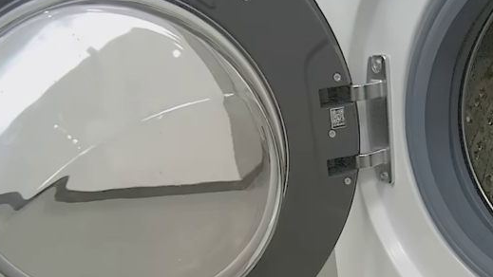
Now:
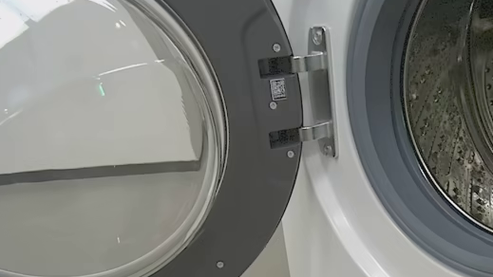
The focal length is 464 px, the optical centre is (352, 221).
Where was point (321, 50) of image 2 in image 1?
[380, 78]
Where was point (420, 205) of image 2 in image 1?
[479, 232]
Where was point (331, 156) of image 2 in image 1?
[387, 183]
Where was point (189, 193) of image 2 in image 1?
[252, 219]
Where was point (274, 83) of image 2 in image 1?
[333, 111]
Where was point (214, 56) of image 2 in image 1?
[276, 86]
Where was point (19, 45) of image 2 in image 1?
[95, 79]
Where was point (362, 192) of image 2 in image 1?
[418, 218]
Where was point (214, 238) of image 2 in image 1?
[271, 264]
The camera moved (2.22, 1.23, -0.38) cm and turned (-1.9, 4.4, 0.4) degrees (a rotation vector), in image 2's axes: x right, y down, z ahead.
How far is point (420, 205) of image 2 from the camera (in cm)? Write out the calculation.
In image 1: (479, 232)
Lens distortion: small
Corrected for the turn = (479, 232) rotated by (1.9, -4.4, -0.4) degrees = (441, 216)
Shift in x = 441 - 420 = 21 px
Pixels from centre = 441 - 352 = 89 px
Depth = (focal length * move right - pixels from centre * move ahead) / shift = (464 * 2.22 - 89 * (-0.38)) / 21 = (1030.08 - (-33.82)) / 21 = 1063.9 / 21 = 50.7 cm
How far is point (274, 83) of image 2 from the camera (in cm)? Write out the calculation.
In image 1: (333, 111)
Lens distortion: small
Corrected for the turn = (333, 111) rotated by (1.9, -4.4, -0.4) degrees = (296, 94)
Shift in x = 296 - 274 = 22 px
Pixels from centre = 296 - 352 = -56 px
Depth = (focal length * move right - pixels from centre * move ahead) / shift = (464 * 2.22 - (-56) * (-0.38)) / 22 = (1030.08 - 21.28) / 22 = 1008.8 / 22 = 45.9 cm
